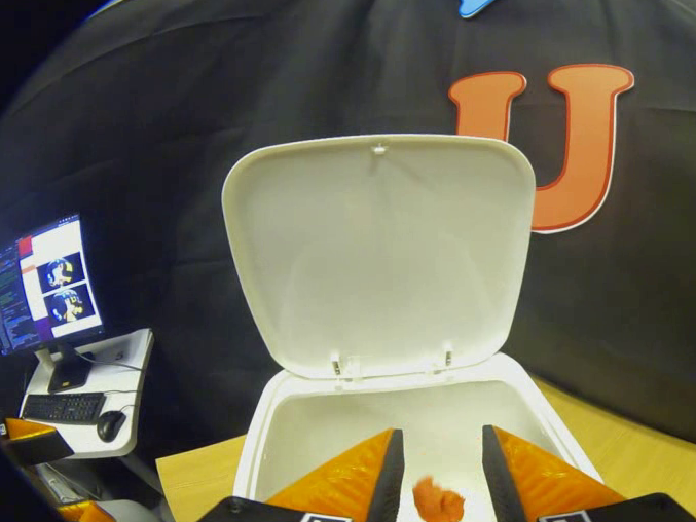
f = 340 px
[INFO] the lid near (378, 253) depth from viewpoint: 21.0 cm.
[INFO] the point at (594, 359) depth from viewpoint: 35.7 cm.
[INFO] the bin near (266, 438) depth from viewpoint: 19.7 cm.
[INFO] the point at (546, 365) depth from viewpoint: 43.6 cm.
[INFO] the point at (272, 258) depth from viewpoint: 21.4 cm.
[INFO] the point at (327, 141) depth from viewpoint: 18.0 cm.
